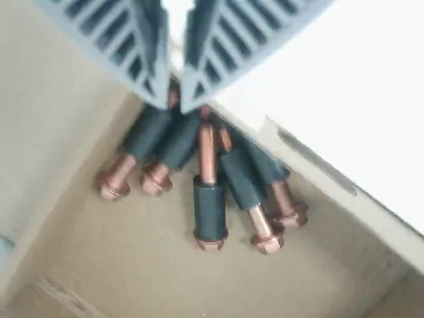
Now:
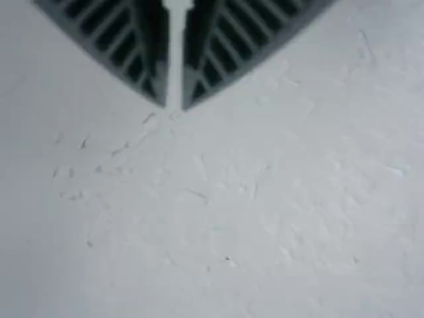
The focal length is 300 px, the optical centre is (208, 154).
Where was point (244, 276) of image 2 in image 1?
out of view
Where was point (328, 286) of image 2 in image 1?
out of view
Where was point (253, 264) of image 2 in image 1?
out of view
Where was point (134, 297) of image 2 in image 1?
out of view
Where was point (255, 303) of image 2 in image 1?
out of view
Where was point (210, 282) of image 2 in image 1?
out of view
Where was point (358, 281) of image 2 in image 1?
out of view
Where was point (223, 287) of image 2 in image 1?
out of view
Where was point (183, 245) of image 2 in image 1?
out of view
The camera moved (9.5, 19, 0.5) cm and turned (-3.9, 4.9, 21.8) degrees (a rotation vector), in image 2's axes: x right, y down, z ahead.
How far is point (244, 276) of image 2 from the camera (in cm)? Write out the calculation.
In image 1: out of view, so can't triangulate
Depth: about 21.7 cm
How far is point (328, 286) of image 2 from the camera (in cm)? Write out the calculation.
In image 1: out of view, so can't triangulate
Depth: about 21.4 cm
